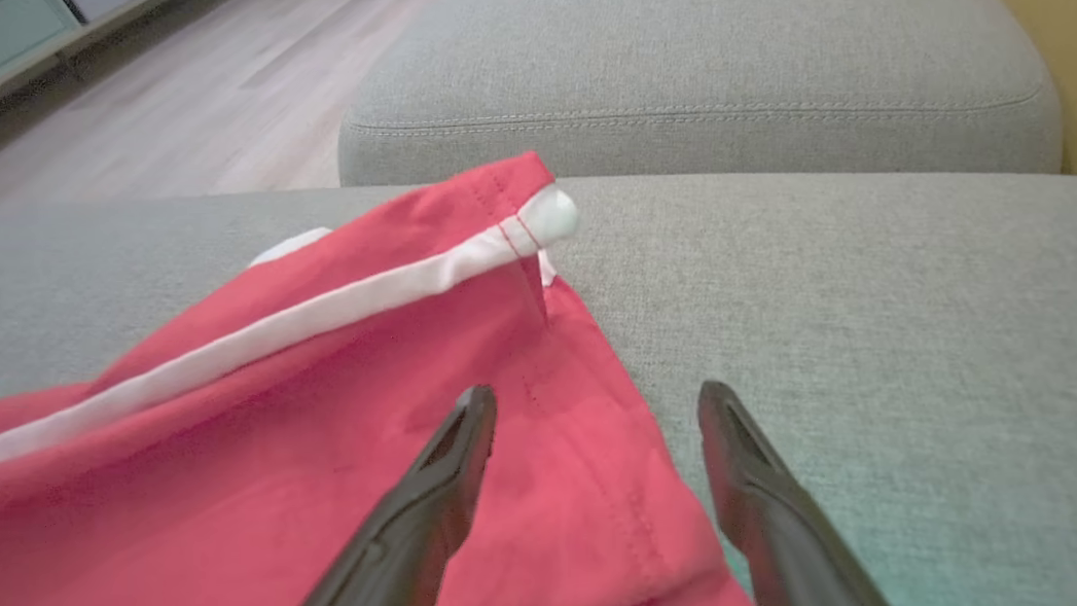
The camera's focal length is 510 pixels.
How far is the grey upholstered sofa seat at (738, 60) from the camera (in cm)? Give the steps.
Physical span ~ 50.6 cm
Edges: (372, 67), (1037, 55)
Span in the image = sqrt((1037 - 372)**2 + (67 - 55)**2) = 665 px
Depth = focal length * physical span / span in the image = 510 * 50.6 / 665 = 38.8 cm
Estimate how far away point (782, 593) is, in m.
0.066
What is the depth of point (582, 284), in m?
0.177
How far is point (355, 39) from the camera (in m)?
1.537
